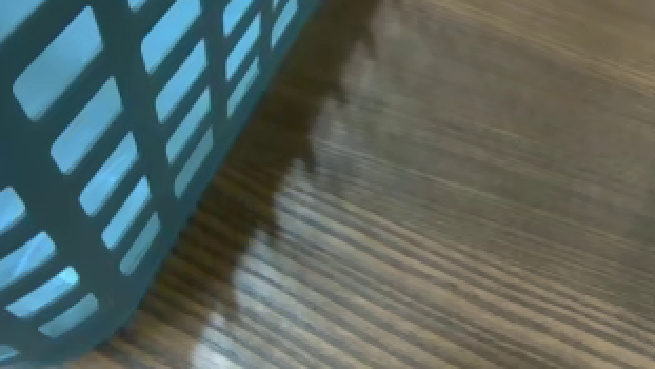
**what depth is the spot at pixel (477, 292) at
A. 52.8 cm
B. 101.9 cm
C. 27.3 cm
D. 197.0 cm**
C

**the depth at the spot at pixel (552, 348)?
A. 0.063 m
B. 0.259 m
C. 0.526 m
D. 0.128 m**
B

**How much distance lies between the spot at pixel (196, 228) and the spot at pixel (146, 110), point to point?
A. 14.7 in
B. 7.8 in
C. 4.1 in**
C

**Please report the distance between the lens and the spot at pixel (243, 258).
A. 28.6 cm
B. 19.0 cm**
A

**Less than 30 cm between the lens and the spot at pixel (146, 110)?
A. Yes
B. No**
A

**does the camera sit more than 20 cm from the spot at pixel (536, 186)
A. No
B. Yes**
B

